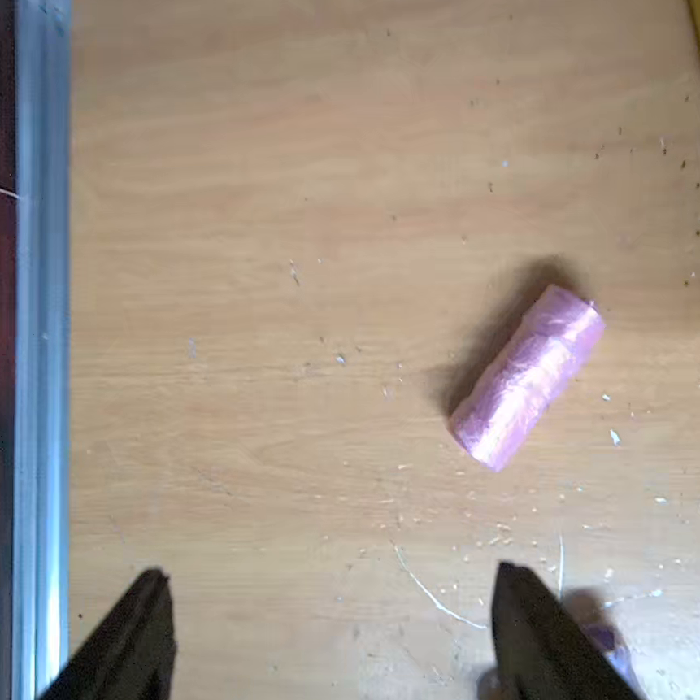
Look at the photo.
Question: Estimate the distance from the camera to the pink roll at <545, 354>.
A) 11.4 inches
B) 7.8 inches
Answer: A

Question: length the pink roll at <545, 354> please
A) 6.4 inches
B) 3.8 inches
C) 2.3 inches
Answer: B

